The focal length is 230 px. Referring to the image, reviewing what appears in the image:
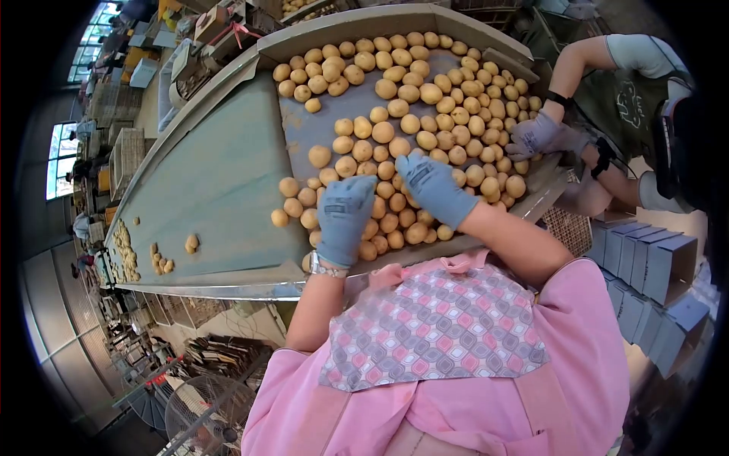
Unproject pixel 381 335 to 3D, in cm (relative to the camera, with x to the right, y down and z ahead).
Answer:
(1.1, 11.5, 24.3)

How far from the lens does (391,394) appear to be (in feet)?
0.589

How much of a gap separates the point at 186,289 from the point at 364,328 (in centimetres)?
74.5

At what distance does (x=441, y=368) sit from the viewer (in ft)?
0.593

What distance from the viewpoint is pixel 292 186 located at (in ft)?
1.521

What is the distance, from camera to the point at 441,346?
202 mm

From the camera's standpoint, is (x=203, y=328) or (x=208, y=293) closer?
(x=208, y=293)

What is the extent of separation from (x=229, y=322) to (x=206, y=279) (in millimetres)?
2010

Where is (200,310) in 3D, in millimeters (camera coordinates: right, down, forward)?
(-1059, 481, 1095)

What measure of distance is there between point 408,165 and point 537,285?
312 millimetres

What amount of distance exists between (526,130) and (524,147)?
4.2 centimetres

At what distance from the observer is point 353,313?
0.297 m

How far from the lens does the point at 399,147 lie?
45.3cm

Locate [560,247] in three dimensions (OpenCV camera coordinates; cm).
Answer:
(29.8, 2.4, 27.9)

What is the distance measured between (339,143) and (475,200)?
11.27 inches

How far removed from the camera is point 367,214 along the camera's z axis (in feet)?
1.356

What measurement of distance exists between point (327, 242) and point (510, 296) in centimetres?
28.3

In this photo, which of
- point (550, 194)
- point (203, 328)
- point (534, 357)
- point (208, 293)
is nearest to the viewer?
point (534, 357)

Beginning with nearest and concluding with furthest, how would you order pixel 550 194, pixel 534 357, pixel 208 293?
pixel 534 357, pixel 550 194, pixel 208 293

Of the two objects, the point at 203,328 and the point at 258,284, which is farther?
the point at 203,328

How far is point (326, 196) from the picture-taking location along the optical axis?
385mm

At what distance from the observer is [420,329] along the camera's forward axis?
23.3 cm
